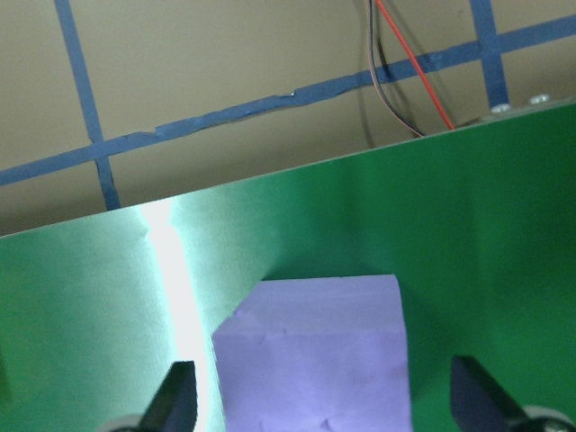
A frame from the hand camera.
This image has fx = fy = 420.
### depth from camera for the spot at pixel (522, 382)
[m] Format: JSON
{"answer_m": 0.165}

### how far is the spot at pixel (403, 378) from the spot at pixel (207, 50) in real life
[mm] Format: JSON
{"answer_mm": 207}

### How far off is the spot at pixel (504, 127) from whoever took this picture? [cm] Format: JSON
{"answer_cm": 15.3}

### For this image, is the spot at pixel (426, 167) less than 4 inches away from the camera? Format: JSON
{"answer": false}

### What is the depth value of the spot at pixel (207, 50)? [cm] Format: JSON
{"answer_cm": 24.5}

